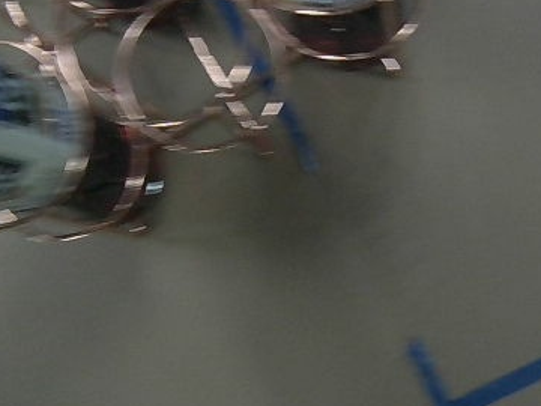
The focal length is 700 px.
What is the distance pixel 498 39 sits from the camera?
37.9cm

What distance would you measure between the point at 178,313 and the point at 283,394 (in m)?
0.07

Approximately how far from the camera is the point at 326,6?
0.34 metres

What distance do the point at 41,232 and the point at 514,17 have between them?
0.30 metres

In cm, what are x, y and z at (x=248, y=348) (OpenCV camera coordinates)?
(-1.2, 7.9, 38.7)

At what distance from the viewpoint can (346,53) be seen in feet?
1.30

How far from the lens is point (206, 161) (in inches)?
15.92

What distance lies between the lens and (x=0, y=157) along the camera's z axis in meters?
0.30

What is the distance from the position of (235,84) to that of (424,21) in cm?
11.5

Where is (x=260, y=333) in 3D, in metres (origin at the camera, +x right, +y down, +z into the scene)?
(-0.005, 0.071, 0.387)

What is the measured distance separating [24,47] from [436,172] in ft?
0.85

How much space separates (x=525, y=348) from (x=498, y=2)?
19.0cm

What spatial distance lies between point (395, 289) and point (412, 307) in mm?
13

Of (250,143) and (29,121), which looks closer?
(29,121)

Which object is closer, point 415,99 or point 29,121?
point 29,121

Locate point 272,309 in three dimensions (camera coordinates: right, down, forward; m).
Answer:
(0.001, 0.058, 0.387)

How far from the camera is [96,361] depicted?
0.40 metres

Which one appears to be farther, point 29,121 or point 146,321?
point 146,321

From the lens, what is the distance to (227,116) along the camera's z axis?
0.41 meters

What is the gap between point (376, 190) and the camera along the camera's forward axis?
1.256 ft

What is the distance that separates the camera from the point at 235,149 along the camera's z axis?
402mm
